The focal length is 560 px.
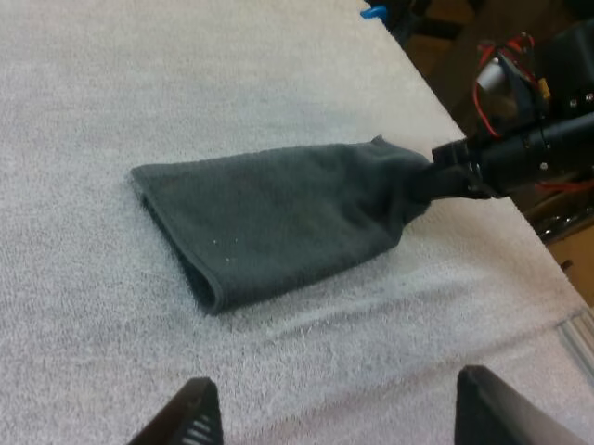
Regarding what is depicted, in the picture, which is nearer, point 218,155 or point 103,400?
point 103,400

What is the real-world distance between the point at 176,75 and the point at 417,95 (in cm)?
33.3

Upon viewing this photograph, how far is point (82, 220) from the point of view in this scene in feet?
1.33

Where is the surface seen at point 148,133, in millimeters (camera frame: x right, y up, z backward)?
(-137, 85, -483)

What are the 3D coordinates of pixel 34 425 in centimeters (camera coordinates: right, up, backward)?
(-15.2, -10.7, -31.6)

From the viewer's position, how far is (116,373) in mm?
352

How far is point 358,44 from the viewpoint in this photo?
2.445 ft

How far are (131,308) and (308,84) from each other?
0.36 metres

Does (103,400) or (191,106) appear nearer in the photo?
(103,400)

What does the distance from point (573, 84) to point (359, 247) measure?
0.675 feet

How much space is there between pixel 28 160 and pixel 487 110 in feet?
1.16

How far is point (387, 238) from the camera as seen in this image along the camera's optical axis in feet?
1.69

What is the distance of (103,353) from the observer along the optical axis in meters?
0.36

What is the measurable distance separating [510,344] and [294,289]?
0.22 meters

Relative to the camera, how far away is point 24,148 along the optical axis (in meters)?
0.42

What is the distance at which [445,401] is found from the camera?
449 mm

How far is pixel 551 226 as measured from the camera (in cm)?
101.6

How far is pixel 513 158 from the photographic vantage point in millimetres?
439

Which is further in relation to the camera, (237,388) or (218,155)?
(218,155)

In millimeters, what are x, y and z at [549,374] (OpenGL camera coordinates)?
(220, -129, -520)

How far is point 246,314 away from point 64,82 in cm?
24.9
